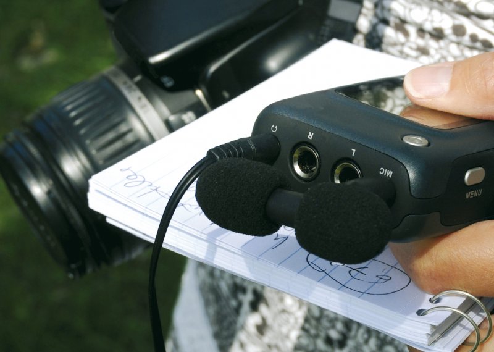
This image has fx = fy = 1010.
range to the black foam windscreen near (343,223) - 13 inches
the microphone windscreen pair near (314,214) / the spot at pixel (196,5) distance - 7 inches
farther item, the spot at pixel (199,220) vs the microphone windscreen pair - the spot at pixel (199,220)
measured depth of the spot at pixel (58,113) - 20 inches
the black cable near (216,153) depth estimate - 14 inches
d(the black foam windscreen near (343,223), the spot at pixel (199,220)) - 4 inches
